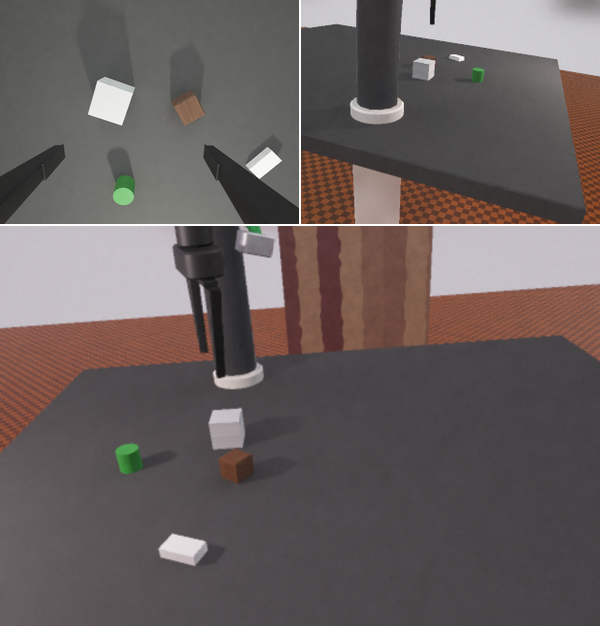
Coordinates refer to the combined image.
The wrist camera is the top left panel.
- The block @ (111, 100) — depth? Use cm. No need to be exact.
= 22
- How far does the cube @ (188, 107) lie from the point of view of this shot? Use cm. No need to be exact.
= 23
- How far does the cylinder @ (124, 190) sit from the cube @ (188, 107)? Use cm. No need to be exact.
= 15
